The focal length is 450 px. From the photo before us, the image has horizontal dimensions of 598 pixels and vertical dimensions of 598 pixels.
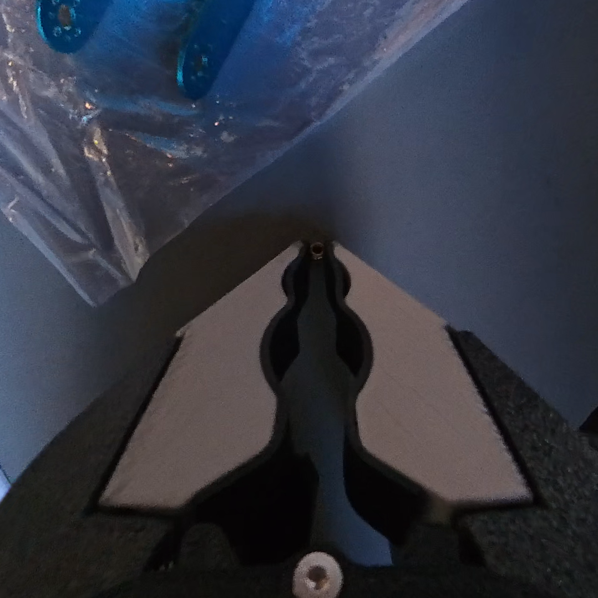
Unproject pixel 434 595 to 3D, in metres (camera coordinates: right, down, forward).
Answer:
(0.015, 0.033, 0.050)

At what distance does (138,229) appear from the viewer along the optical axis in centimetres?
16.1

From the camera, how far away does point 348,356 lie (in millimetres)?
108

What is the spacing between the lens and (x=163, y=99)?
17.1 cm

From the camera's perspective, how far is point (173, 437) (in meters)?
0.07

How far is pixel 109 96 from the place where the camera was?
0.17 m

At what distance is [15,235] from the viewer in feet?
0.54

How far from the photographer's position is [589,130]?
0.16m

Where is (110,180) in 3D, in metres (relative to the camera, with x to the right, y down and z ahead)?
(-0.067, -0.043, 0.165)

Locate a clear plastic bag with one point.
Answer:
(310, 57)

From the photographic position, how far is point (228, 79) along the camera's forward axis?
0.17 meters
